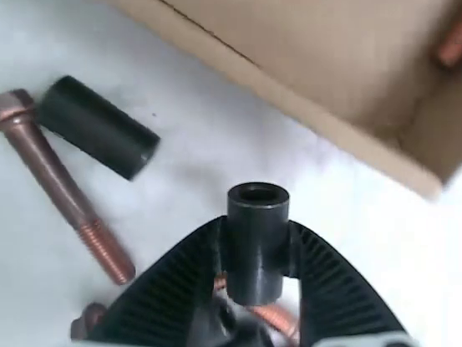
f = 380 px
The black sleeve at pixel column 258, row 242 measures 2.1cm across.
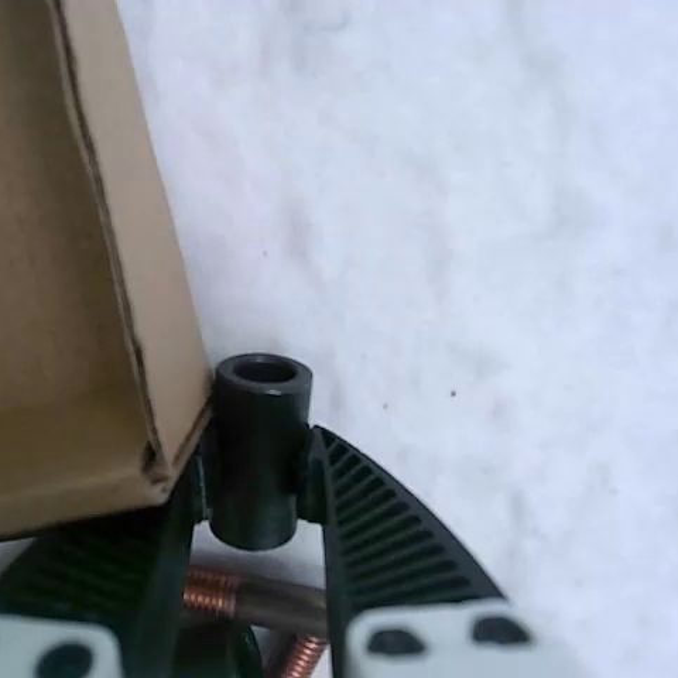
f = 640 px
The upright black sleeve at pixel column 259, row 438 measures 1.9cm across.
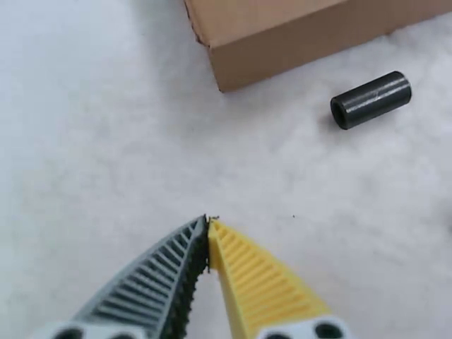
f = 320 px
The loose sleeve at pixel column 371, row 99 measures 1.7cm across.
